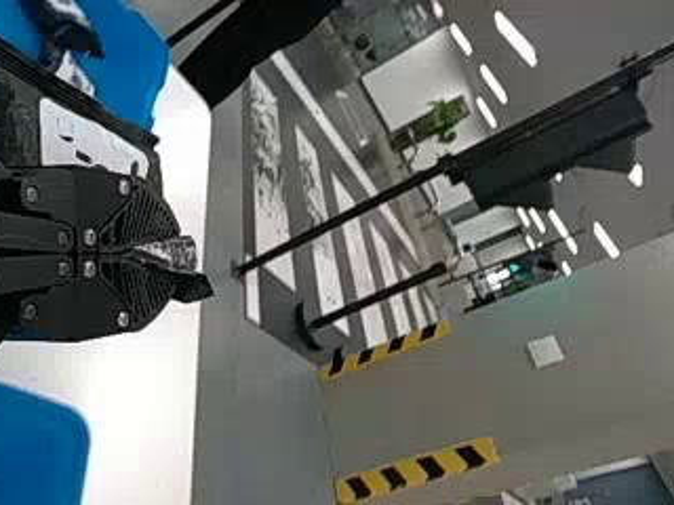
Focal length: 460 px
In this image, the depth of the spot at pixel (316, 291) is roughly 3.16 m.
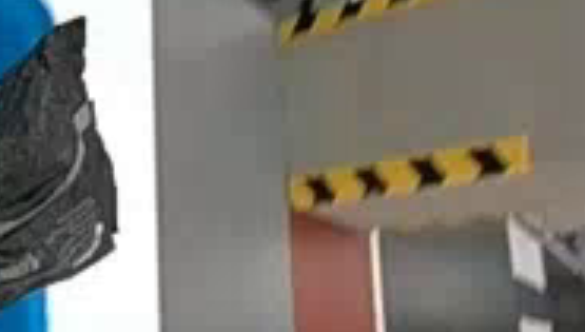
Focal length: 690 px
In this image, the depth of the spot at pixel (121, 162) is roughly 0.52 m.
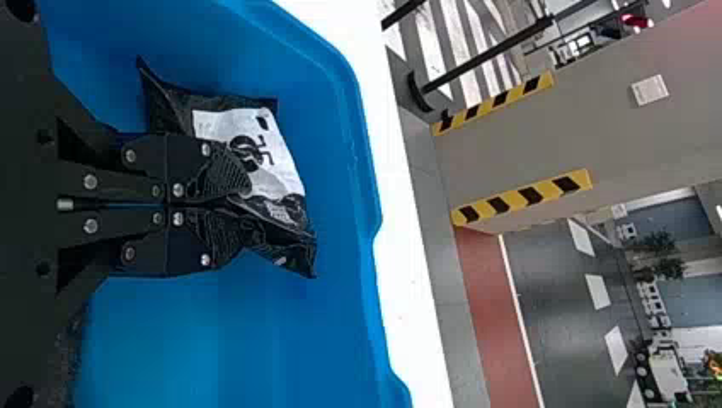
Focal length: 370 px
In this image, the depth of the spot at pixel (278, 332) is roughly 0.22 m.
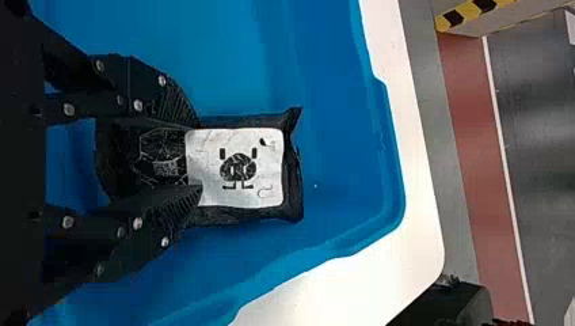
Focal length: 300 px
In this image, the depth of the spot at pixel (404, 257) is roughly 0.35 m.
